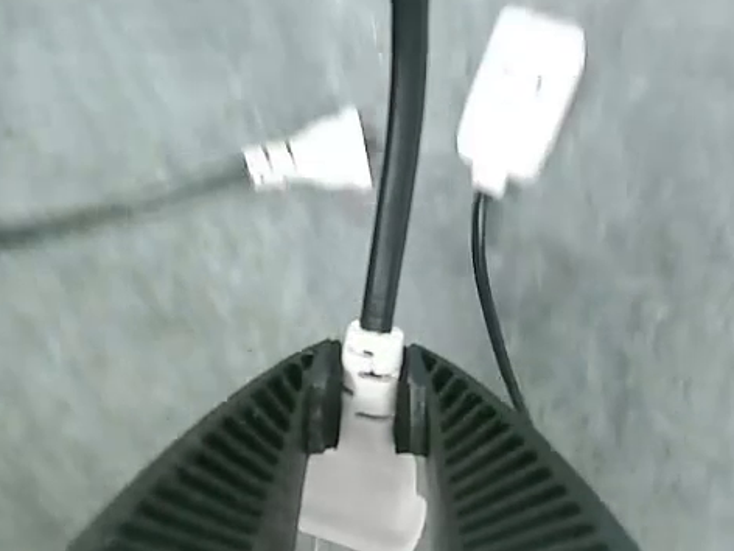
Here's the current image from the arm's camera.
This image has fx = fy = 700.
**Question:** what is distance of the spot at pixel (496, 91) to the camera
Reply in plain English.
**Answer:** The camera sees the spot at pixel (496, 91) at a depth of 24 cm.

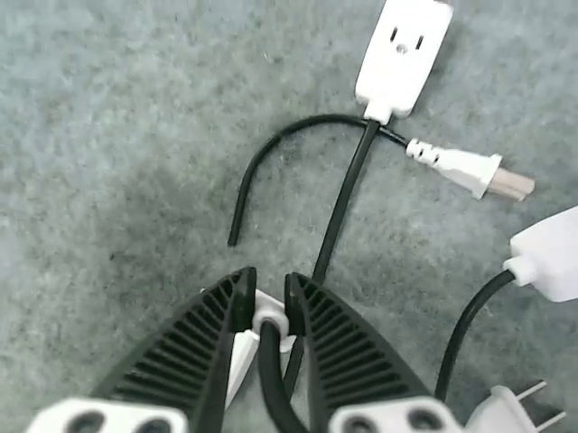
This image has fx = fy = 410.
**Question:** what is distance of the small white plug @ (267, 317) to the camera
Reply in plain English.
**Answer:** The camera sees the small white plug @ (267, 317) at a depth of 12 cm.

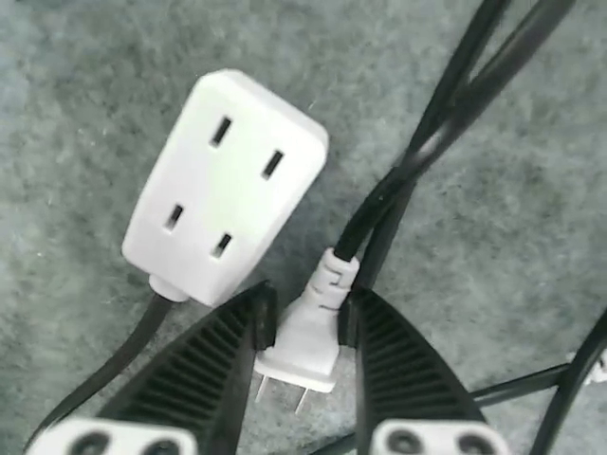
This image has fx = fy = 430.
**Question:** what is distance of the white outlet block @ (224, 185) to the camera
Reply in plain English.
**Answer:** The camera sees the white outlet block @ (224, 185) at a depth of 9 cm.

